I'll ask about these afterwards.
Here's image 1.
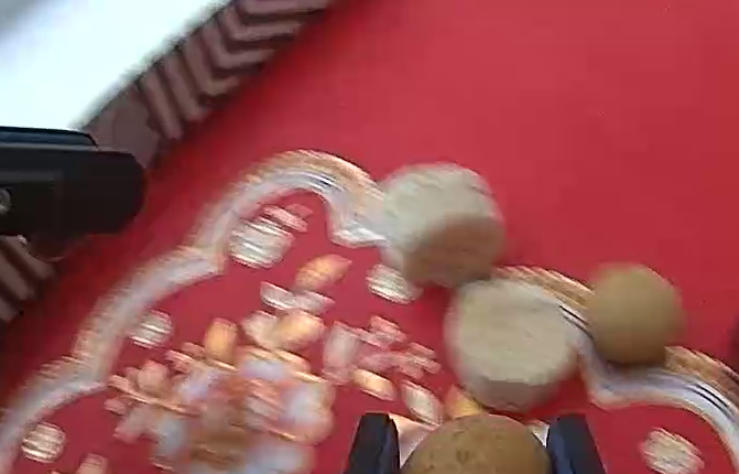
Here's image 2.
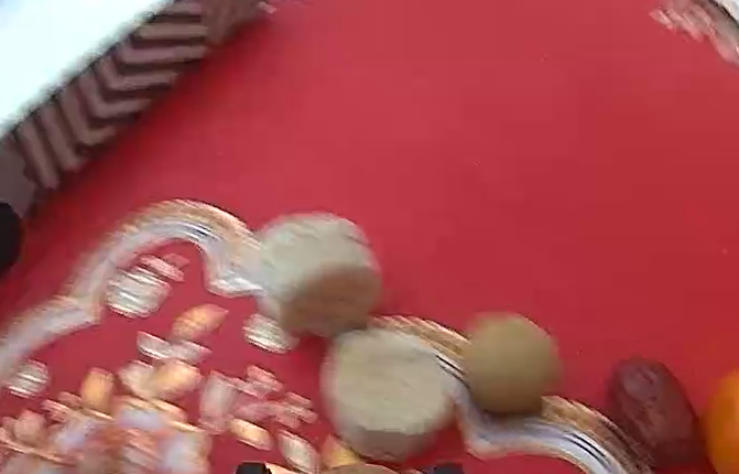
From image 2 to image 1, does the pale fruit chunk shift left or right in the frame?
right
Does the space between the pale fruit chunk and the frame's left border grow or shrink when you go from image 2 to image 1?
grow
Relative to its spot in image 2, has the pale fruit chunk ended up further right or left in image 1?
right
